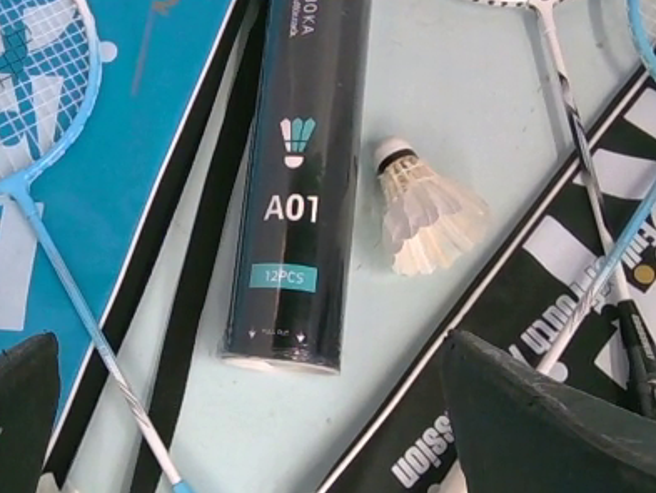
Q: In an image editor, if I drag the gripper horizontally until it overlaps the dark racket handle at x=650, y=378, which direction, left or right, do I drag? Answer in JSON.
A: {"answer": "right"}
Q: Suppose the robot wants the dark racket handle at x=650, y=378 dead centre in its view. Should it rotate the camera left or right? Answer in JSON.
A: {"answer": "right"}
